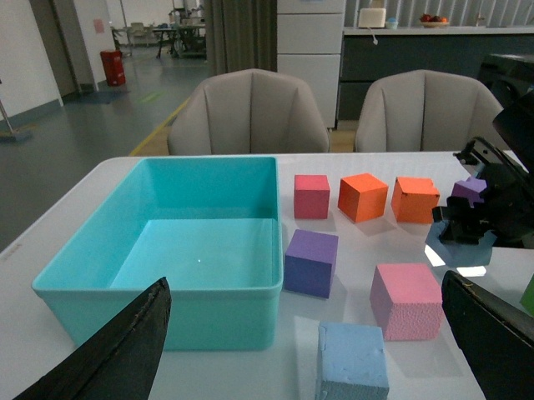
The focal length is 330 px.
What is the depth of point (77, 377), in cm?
6.4
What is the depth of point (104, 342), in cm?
7.3
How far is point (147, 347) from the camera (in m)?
0.084
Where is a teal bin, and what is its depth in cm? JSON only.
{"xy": [193, 221], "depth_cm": 59.2}
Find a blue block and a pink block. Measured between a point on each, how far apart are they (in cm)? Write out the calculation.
Blue block: pixel (351, 358), depth ≈ 28.6 cm
Pink block: pixel (405, 289), depth ≈ 35.3 cm
Gap in the image plane ≈ 8.6 cm
Depth gap = 35.3 - 28.6 = 6.7 cm
Distance = √(gap in the image plane² + depth gap²) = √(8.6² + 6.7²) = 10.9 cm
